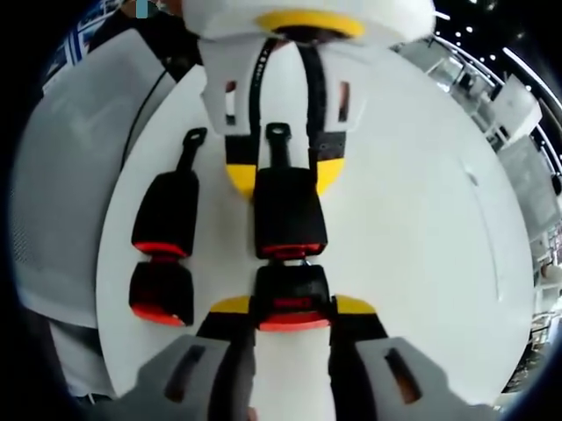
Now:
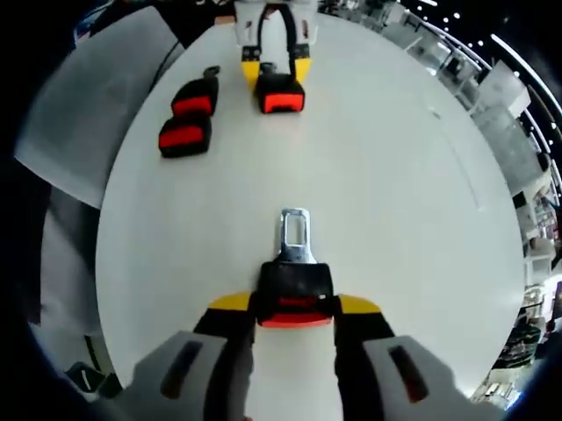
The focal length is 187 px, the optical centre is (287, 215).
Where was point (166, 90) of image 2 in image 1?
[138, 169]
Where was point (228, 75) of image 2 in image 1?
[215, 150]
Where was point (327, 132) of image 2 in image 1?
[348, 278]
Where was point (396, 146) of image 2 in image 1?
[430, 270]
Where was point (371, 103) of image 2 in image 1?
[410, 192]
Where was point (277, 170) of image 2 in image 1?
[275, 350]
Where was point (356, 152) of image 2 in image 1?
[380, 304]
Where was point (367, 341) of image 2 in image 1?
on the gripper
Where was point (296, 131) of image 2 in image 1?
hidden
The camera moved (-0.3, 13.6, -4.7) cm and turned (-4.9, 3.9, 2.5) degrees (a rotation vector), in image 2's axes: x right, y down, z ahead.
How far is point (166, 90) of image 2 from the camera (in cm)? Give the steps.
Match in image 1: (138, 169)
Lens distortion: too large to triangulate
Depth by eye ≈ 19.8 cm
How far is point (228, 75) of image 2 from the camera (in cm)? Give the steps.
Match in image 1: (215, 150)
Lens distortion: too large to triangulate
Depth by eye ≈ 22.2 cm
